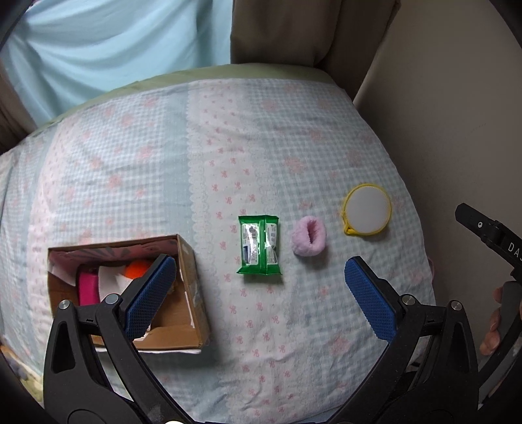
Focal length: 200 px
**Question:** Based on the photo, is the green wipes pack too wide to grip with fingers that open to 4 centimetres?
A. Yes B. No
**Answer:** A

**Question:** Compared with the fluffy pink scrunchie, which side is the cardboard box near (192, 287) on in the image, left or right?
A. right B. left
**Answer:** B

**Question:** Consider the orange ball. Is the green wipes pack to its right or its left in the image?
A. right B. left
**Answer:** A

